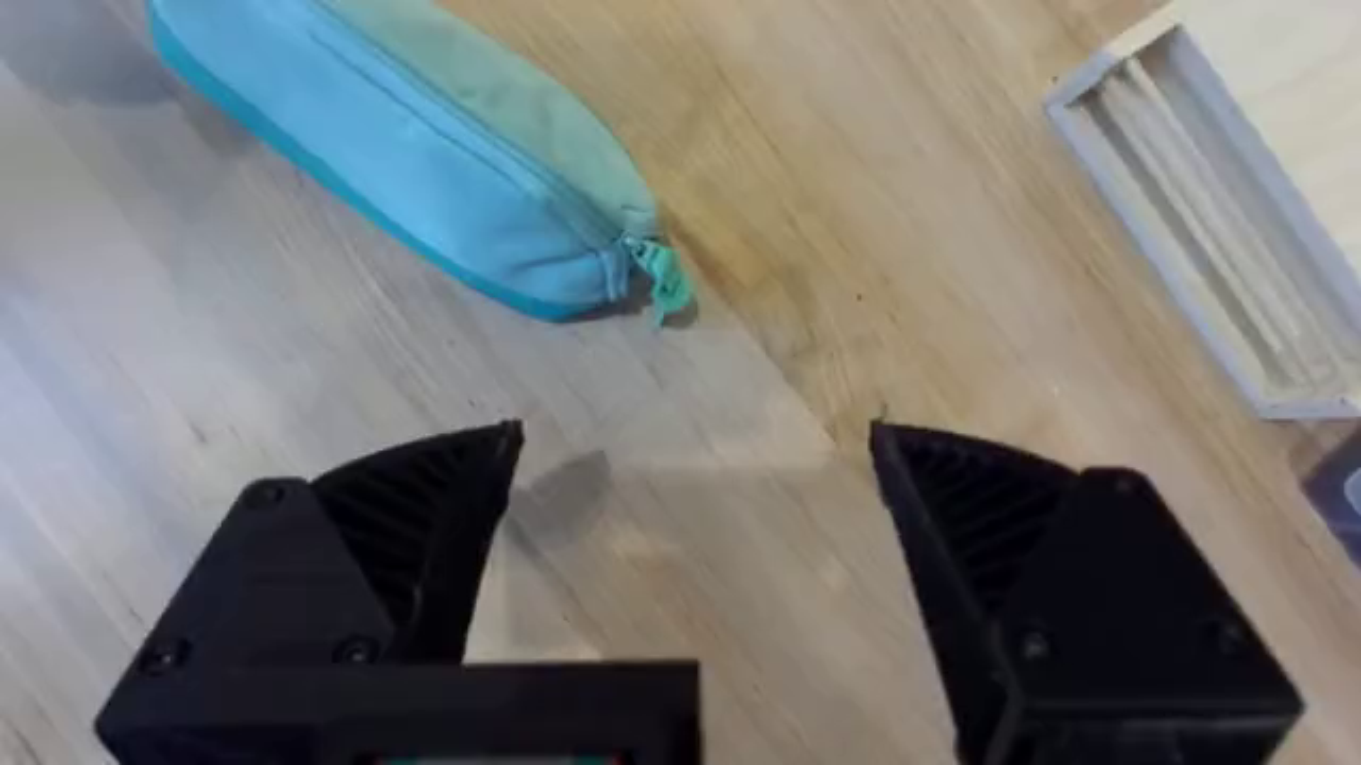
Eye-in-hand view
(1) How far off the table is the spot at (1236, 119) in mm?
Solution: 49
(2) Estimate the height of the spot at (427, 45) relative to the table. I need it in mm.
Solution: 85
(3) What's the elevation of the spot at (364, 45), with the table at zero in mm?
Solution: 97
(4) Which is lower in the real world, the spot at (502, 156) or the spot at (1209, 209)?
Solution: spot at (1209, 209)
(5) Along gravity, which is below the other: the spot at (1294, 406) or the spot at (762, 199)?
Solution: spot at (762, 199)
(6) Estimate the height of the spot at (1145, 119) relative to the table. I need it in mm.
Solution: 20
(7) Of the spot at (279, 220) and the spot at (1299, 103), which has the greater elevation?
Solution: spot at (1299, 103)
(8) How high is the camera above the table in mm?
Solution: 343
